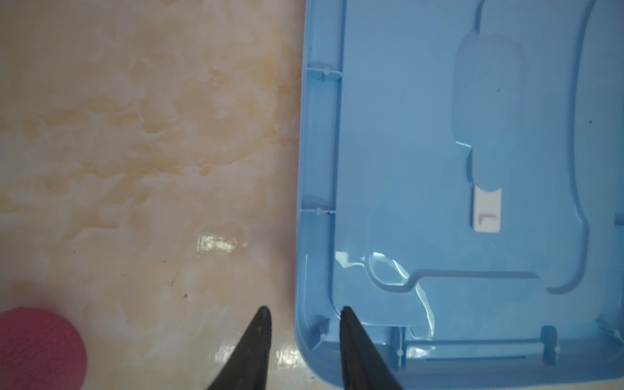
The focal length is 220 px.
Prompt: Work out how far the surface at (505, 325) is from the camera's viewpoint.
[1] 0.544 metres
[2] 0.280 metres
[3] 1.055 metres
[4] 0.145 metres
Response: 4

Prompt: Work out how far the blue lid at (405, 135) is from the camera's viewpoint.
[1] 0.087 metres
[2] 0.208 metres
[3] 0.135 metres
[4] 0.322 metres
Response: 3

Prompt: Work out how far the surface at (534, 130) is from the camera's viewpoint.
[1] 0.144 metres
[2] 0.310 metres
Response: 1

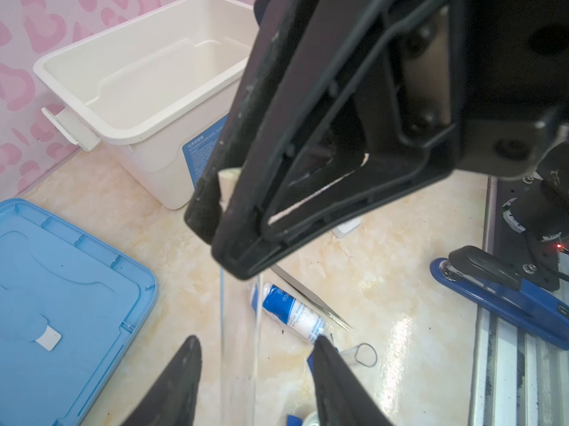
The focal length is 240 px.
Prompt: Work out how far the blue lid at (15, 313) is from the camera's viewpoint.
[1] 0.136 metres
[2] 0.272 metres
Response: 2

Prompt: Work out how far the surface at (42, 395) is from the camera's viewpoint.
[1] 0.407 metres
[2] 0.237 metres
Response: 2

Prompt: Work out how far the surface at (70, 350) is from the camera's viewpoint.
[1] 1.117 metres
[2] 0.688 metres
[3] 0.261 metres
[4] 0.424 metres
Response: 3

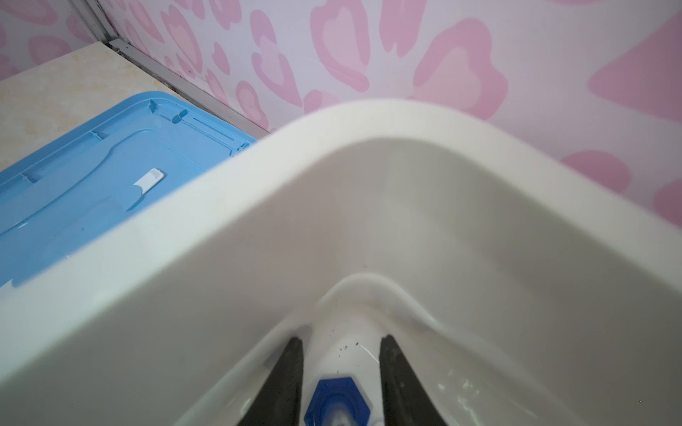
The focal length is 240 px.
Prompt: Work out how far the surface at (211, 29) is from the camera's viewpoint.
[1] 0.130 metres
[2] 0.270 metres
Response: 2

Prompt: Work out how far the surface at (539, 53) is from the camera's viewpoint.
[1] 0.053 metres
[2] 0.036 metres
[3] 0.118 metres
[4] 0.079 metres
Response: 3

Prompt: Work out how far the surface at (614, 127) is from the camera's viewpoint.
[1] 0.168 metres
[2] 0.241 metres
[3] 0.118 metres
Response: 3

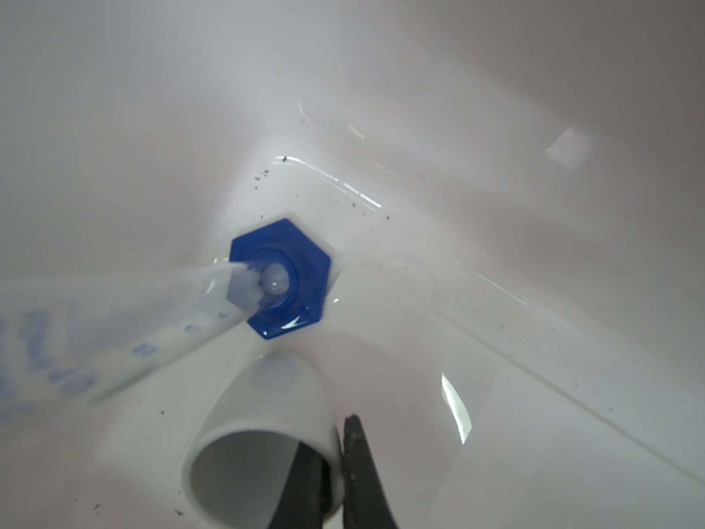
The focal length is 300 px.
Prompt: Work out how far the surface at (128, 121) is from the camera's viewpoint.
[1] 0.227 metres
[2] 0.116 metres
Response: 2

Prompt: Work out how far the surface at (383, 340) is from the camera's viewpoint.
[1] 0.066 metres
[2] 0.201 metres
[3] 0.115 metres
[4] 0.038 metres
Response: 3

Prompt: Work out how far the surface at (530, 117) is from the camera's viewpoint.
[1] 0.104 metres
[2] 0.165 metres
Response: 1

